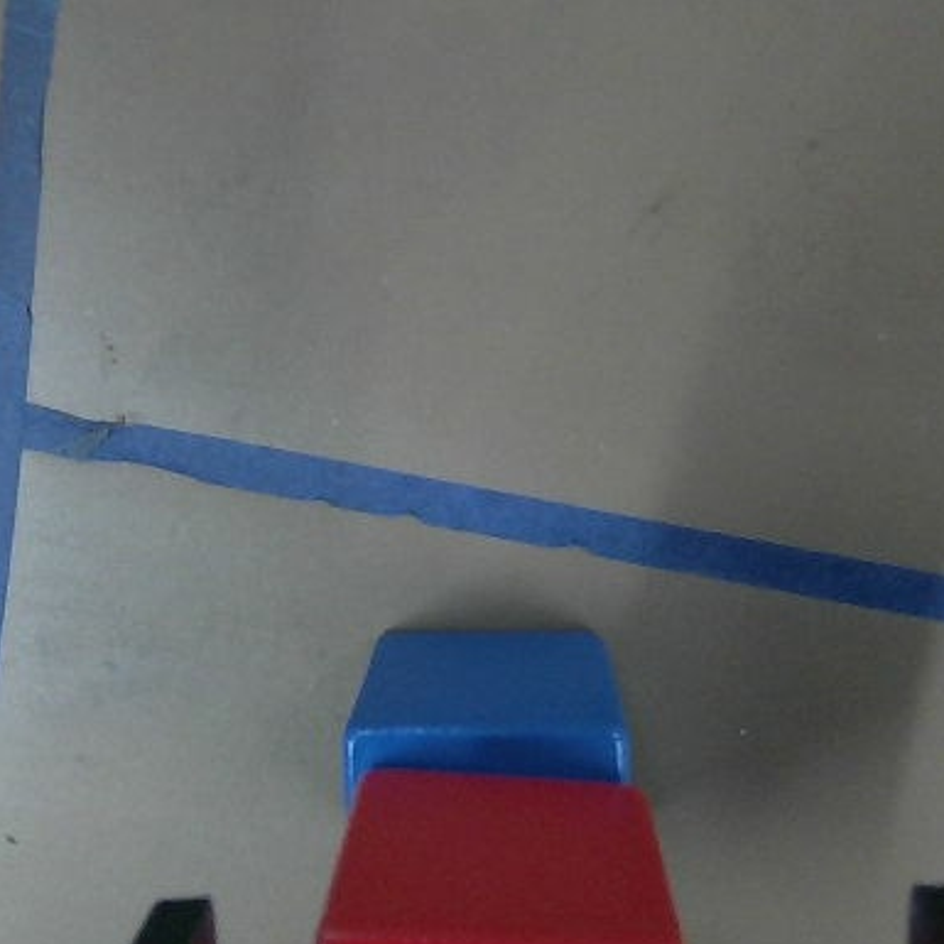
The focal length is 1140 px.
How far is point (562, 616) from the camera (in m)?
0.239
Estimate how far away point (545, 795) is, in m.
0.190
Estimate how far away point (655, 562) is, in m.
0.236
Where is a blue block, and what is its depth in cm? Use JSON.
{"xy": [469, 702], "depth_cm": 20.7}
